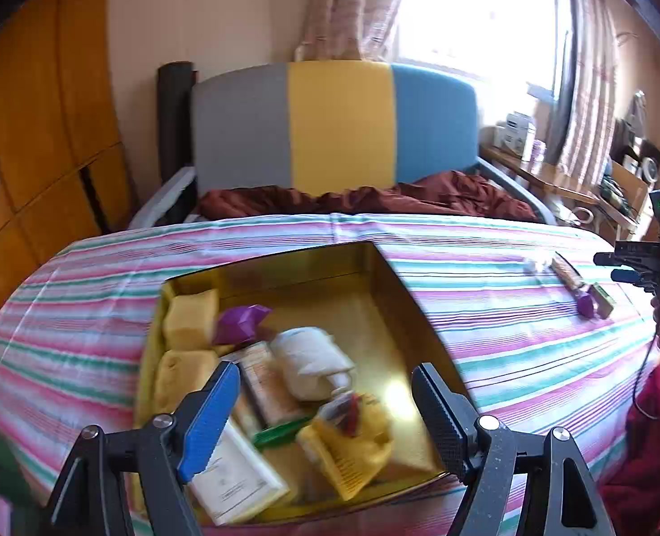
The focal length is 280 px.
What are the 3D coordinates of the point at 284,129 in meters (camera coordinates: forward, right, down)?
(0.890, -0.157, -0.496)

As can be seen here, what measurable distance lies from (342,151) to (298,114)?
212mm

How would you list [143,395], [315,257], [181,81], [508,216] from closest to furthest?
[143,395] < [315,257] < [508,216] < [181,81]

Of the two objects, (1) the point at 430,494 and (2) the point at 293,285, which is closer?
(1) the point at 430,494

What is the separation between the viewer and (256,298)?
1.135 ft

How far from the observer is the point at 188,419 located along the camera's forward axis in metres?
0.07

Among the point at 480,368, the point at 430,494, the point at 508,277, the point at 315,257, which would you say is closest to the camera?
the point at 430,494

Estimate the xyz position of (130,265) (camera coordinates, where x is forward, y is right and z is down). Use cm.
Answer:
(42.1, -37.4, -1.3)

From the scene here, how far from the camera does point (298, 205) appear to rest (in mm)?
576

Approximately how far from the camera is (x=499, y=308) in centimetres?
33.6

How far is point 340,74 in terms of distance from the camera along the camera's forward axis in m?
0.82

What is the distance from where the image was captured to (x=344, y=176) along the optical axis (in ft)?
3.22

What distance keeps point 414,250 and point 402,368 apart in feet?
0.73

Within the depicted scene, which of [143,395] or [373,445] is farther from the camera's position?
[143,395]

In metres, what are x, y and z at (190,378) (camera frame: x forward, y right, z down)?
(0.214, -0.128, 0.099)

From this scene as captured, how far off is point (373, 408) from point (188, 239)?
17.60 inches

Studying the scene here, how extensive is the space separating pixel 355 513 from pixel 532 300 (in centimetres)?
38.9

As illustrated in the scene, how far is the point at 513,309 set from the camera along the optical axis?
33.2cm

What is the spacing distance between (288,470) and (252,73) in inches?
43.79

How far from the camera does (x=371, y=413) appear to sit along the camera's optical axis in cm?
17.2

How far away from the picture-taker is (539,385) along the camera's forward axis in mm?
232

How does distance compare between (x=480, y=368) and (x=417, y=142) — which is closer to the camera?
(x=480, y=368)

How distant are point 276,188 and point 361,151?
0.47 meters
